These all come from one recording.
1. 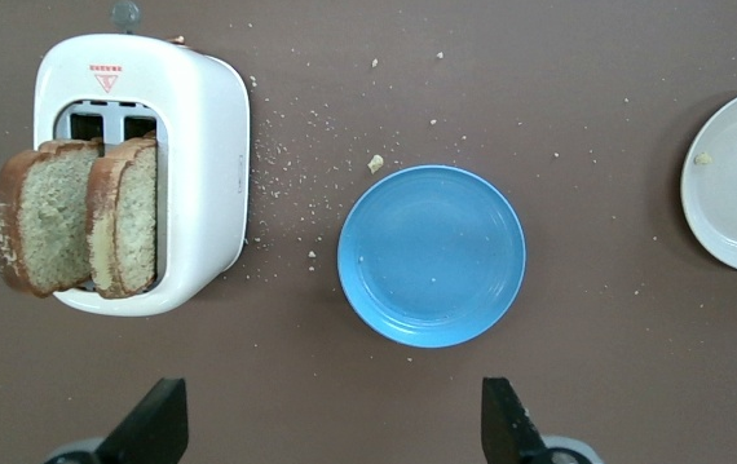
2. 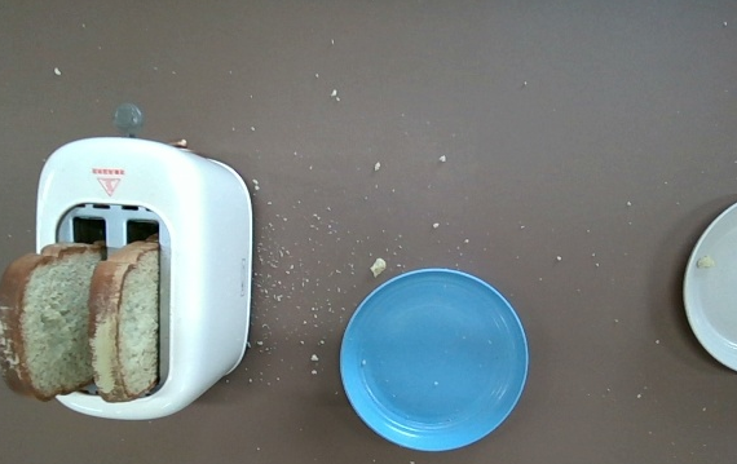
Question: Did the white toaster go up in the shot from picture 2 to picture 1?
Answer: Yes

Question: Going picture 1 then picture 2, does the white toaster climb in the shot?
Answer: No

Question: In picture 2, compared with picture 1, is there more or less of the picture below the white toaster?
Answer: Less

